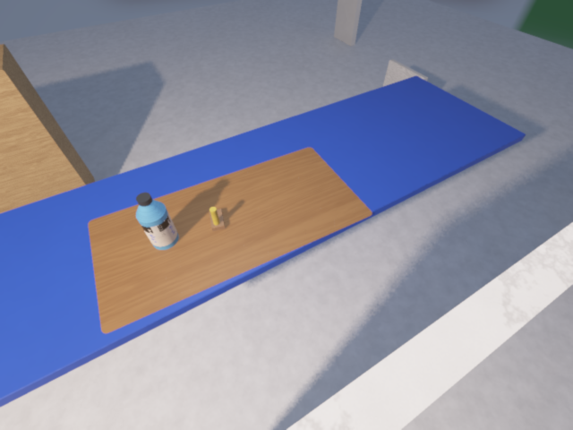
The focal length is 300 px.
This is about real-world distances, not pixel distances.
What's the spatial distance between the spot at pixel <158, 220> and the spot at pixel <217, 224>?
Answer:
about 0.15 meters
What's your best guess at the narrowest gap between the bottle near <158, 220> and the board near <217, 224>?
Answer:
about 0.08 meters
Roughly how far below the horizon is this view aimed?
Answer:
about 50 deg
